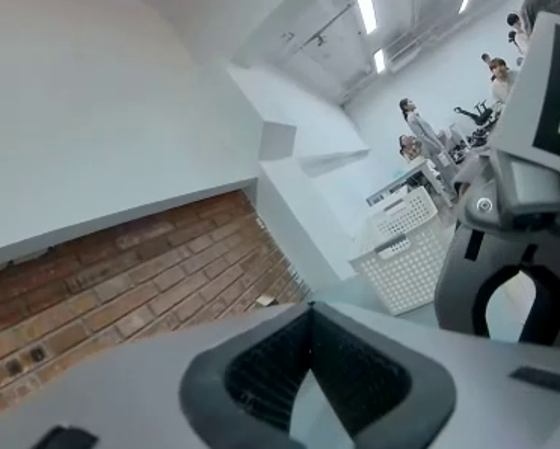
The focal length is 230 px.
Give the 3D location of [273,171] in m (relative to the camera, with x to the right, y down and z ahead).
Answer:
(-0.036, -0.282, 1.200)

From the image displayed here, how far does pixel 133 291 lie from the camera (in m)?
0.64

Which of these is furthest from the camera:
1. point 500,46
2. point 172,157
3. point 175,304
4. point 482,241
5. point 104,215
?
point 500,46

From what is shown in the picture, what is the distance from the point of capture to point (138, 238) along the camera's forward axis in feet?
2.38

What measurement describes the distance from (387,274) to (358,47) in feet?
15.14

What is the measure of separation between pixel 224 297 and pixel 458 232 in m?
0.86

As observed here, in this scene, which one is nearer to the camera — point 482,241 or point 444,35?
point 482,241

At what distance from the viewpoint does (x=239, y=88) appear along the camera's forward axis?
1044mm

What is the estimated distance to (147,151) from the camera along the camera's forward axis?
0.75m

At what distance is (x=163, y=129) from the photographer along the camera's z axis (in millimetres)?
851

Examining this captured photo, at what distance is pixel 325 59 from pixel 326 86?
95.0cm

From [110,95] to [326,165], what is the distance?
228.3 centimetres

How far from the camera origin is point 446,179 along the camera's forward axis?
2.52 meters

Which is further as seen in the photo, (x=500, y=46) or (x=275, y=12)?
(x=500, y=46)

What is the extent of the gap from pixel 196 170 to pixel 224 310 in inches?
21.75

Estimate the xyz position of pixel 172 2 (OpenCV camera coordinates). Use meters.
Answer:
(-0.852, -1.578, 1.156)

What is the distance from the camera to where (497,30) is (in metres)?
2.58

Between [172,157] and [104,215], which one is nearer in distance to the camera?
[104,215]

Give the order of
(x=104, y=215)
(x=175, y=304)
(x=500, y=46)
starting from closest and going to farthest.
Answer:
1. (x=104, y=215)
2. (x=175, y=304)
3. (x=500, y=46)

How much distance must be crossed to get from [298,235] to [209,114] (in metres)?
0.80

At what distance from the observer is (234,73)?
3.597ft

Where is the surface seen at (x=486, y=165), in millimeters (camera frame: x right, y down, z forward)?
(102, -27, 84)

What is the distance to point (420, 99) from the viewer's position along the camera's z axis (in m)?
4.04
